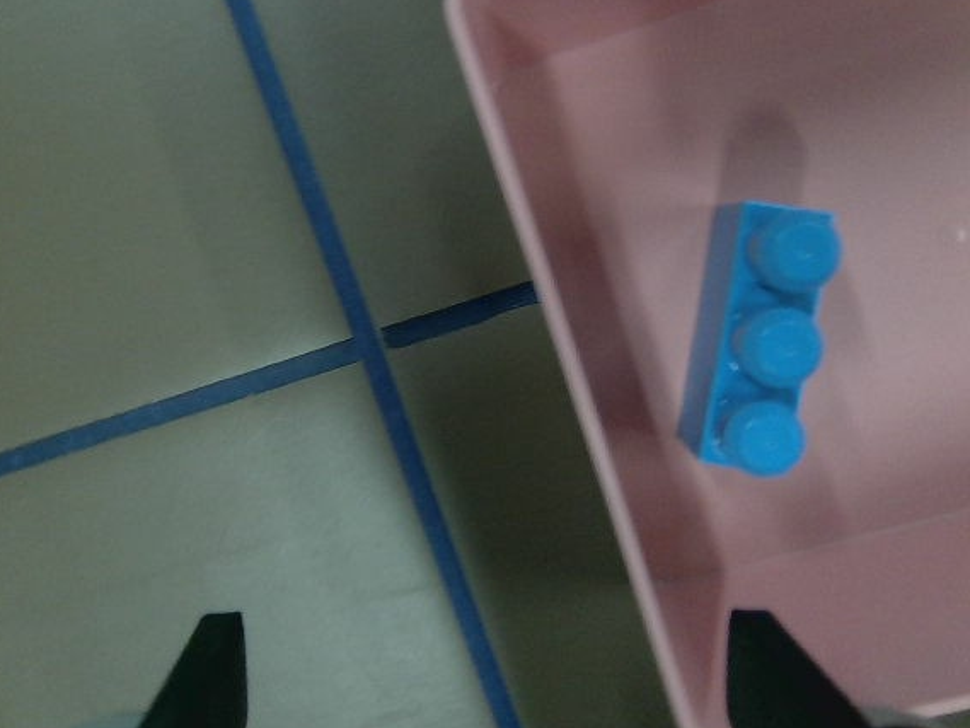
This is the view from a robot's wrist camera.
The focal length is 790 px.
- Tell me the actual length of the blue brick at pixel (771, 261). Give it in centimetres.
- 9.6 centimeters
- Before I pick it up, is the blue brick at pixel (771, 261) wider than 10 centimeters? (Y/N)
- N
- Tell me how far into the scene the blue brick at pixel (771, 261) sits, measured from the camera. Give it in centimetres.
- 28.3 centimeters
